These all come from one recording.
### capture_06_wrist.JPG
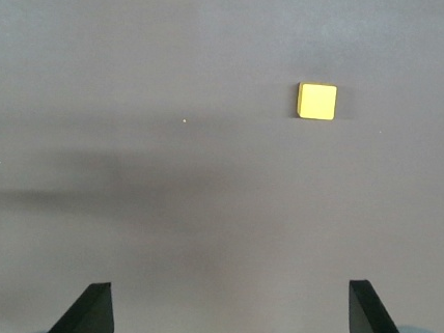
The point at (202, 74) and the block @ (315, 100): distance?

approx. 18.1 cm

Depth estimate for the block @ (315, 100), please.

approx. 57.6 cm

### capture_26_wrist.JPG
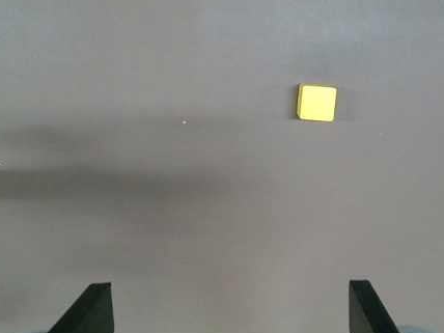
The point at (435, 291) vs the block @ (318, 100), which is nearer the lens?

the block @ (318, 100)

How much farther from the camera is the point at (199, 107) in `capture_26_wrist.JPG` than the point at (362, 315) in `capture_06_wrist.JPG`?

50.8 cm

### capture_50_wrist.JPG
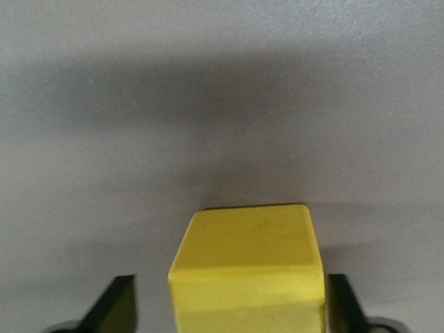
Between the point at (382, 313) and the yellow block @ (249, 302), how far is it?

approx. 8.5 cm

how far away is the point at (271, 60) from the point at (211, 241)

approx. 7.5 cm

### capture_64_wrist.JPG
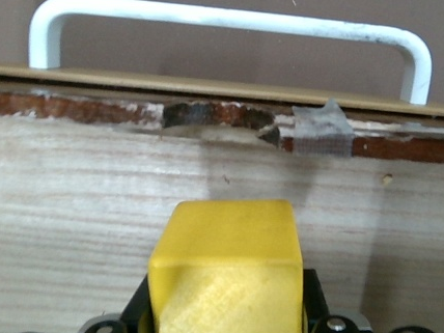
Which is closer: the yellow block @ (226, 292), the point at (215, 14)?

the yellow block @ (226, 292)

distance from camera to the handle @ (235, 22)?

approx. 15.3 cm

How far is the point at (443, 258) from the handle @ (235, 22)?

approx. 16.9 cm

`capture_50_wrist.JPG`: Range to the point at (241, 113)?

approx. 16.7 cm

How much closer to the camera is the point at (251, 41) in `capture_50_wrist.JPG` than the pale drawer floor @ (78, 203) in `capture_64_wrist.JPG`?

5.7 cm

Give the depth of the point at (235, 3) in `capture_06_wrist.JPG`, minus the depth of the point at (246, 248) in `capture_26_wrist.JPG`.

-10.0 cm

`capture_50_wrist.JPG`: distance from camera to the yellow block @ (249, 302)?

approx. 13.8 cm

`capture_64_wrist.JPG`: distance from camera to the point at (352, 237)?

approx. 21.1 cm

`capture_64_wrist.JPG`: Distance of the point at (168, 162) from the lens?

approx. 20.4 cm

